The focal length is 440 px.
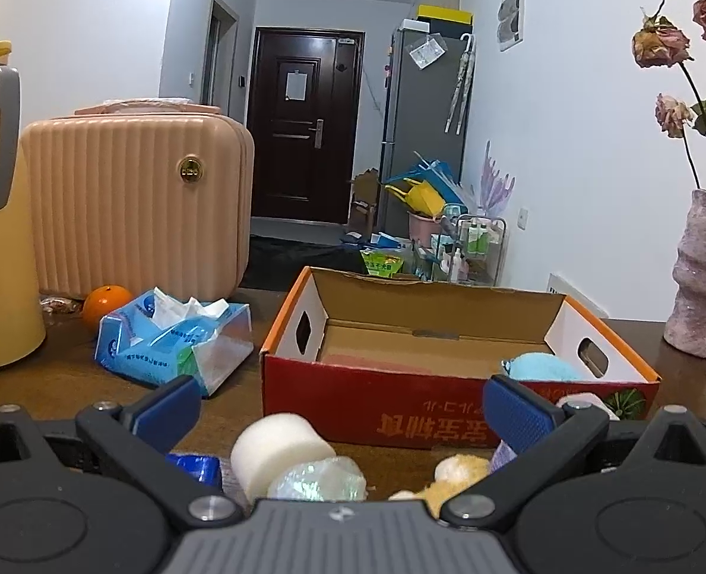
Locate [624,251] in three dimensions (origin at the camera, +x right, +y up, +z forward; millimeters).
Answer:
(757, 91, 1068)

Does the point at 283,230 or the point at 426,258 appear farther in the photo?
the point at 283,230

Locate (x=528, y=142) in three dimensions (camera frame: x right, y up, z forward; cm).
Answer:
(78.4, 63.2, 179.2)

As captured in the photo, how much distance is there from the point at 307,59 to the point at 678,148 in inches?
164.88

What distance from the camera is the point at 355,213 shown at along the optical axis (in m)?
4.248

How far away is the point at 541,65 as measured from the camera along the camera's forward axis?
63.72 inches

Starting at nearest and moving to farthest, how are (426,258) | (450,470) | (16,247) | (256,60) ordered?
(450,470) → (16,247) → (426,258) → (256,60)

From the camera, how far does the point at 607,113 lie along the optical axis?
44.86 inches

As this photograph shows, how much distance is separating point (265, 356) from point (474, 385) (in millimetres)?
149

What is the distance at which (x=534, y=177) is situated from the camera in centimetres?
173.1

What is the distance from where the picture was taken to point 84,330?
0.438 meters

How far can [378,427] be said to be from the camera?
319mm

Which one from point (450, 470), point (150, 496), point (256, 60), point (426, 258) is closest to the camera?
point (150, 496)

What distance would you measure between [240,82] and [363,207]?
1792mm

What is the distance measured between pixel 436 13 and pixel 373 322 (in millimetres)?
3046

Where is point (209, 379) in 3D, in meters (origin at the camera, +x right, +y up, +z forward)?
(-0.122, -0.080, 0.362)

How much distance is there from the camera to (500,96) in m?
2.152

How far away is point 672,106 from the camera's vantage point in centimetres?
49.2

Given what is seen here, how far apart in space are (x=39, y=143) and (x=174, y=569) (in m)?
0.548

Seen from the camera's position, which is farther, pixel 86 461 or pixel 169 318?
pixel 169 318

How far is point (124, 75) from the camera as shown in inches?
89.31

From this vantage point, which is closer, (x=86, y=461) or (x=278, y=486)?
(x=86, y=461)

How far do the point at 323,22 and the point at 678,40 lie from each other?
456.9cm
